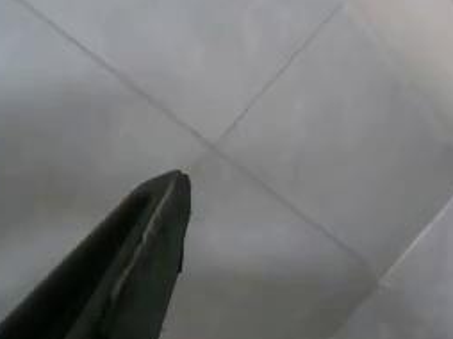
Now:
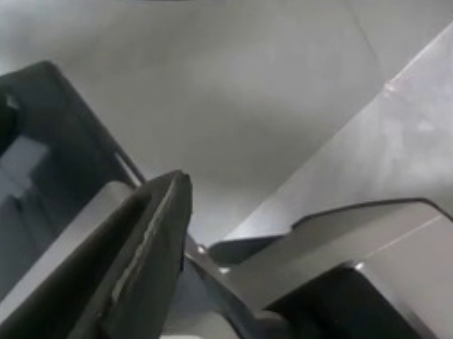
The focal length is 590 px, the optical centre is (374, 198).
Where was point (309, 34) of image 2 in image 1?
[281, 260]
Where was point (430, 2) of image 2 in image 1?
[416, 196]
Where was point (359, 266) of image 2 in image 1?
out of view
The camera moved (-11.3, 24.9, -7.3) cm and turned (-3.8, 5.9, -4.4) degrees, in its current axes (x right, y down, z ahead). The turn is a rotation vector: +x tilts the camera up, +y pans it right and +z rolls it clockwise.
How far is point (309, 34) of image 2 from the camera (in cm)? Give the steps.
In image 1: (281, 260)
Lens distortion: small
With the camera's turn undone = (281, 260) rotated by (3.8, -5.9, 4.4) degrees = (215, 212)
Disparity in y = 212 − 34 = 178 px
Pixels from centre = 212 − 198 = 14 px
Depth = (focal length × move down − pixels from centre × move ahead) / disparity = (590 × 24.9 − 14 × (-7.3)) / 178 = (14691 − (-102.2)) / 178 = 14793.2 / 178 = 83.1 cm
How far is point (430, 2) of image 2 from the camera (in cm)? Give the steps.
In image 1: (416, 196)
Lens distortion: small
With the camera's turn undone = (416, 196) rotated by (3.8, -5.9, 4.4) degrees = (357, 158)
Disparity in y = 158 − 2 = 156 px
Pixels from centre = 158 − 198 = -40 px
Depth = (focal length × move down − pixels from centre × move ahead) / disparity = (590 × 24.9 − (-40) × (-7.3)) / 156 = (14691 − 292) / 156 = 14399 / 156 = 92.3 cm
